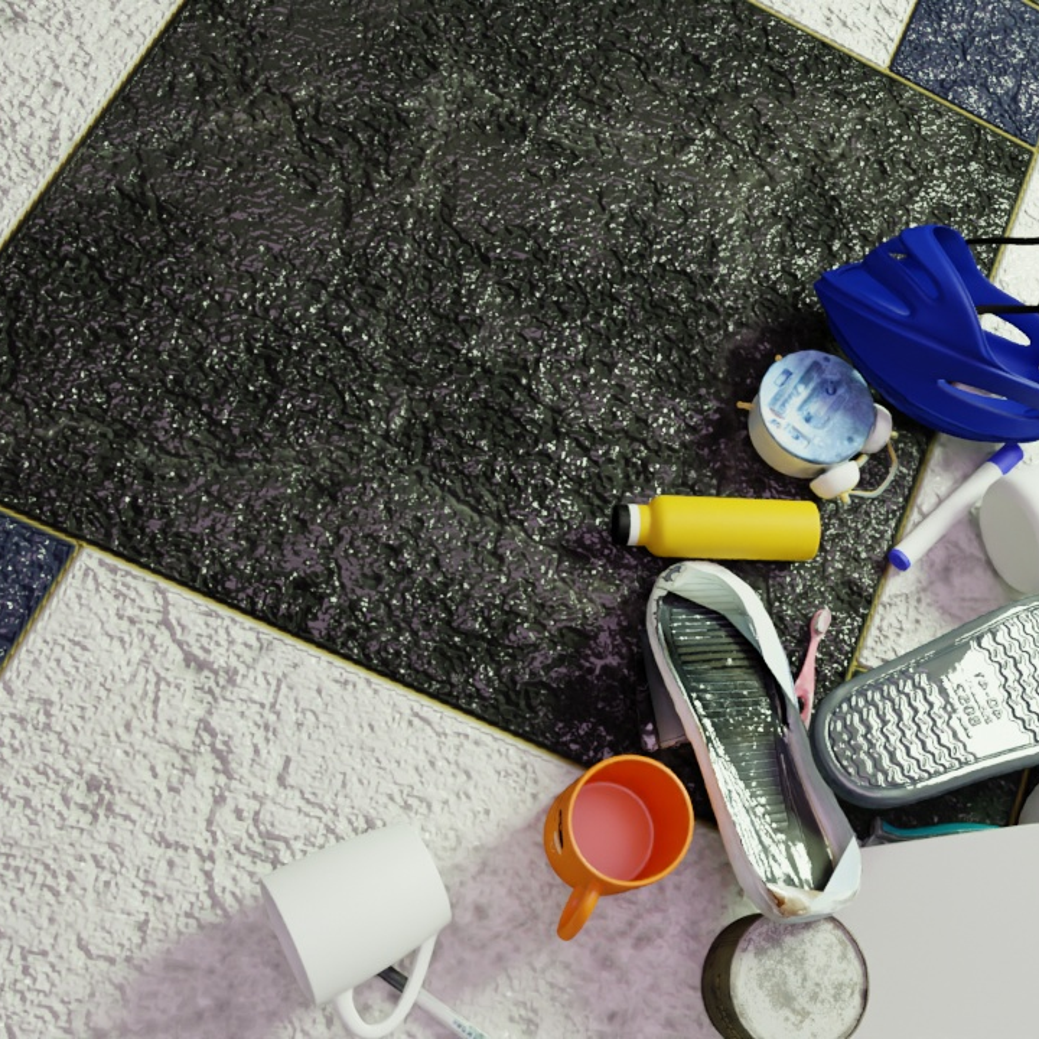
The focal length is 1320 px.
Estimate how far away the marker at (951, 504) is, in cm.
100.6
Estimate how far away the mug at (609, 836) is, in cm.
81.9
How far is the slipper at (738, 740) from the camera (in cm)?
87.1
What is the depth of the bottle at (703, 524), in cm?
93.5
